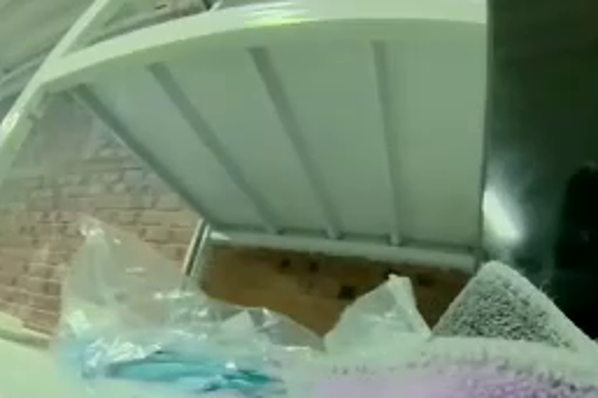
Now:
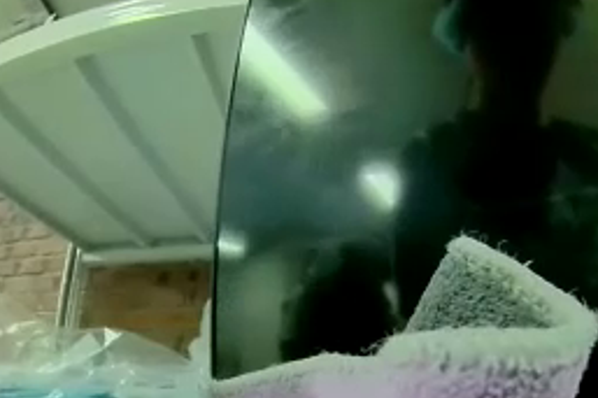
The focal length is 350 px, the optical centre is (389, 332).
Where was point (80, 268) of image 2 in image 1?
[206, 244]
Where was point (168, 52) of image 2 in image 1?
[343, 54]
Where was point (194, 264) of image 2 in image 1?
[315, 256]
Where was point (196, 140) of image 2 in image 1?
[350, 141]
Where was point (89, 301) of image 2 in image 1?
[210, 275]
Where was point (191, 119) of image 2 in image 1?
[350, 121]
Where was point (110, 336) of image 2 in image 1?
[269, 317]
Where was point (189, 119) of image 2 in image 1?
[348, 121]
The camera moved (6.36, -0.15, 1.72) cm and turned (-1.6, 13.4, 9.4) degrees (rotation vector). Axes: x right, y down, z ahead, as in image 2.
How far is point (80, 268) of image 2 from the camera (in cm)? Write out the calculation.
Match in image 1: (206, 244)
Lens distortion: too large to triangulate
Depth: about 72.7 cm
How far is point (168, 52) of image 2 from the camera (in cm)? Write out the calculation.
Match in image 1: (343, 54)
Lens distortion: too large to triangulate
Depth: about 28.4 cm
